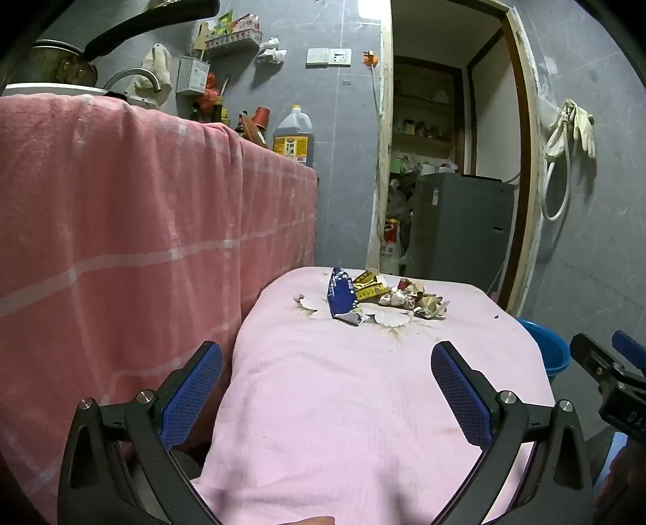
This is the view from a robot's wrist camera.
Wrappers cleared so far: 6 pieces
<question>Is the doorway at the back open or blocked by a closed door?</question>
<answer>It's open.</answer>
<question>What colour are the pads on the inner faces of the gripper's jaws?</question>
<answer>The pads are blue.</answer>
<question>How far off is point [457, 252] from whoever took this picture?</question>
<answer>Approx. 120.0 cm.</answer>
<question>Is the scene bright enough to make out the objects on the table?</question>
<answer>Yes, the lighting is bright enough to see them clearly.</answer>
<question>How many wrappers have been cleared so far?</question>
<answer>6 pieces</answer>
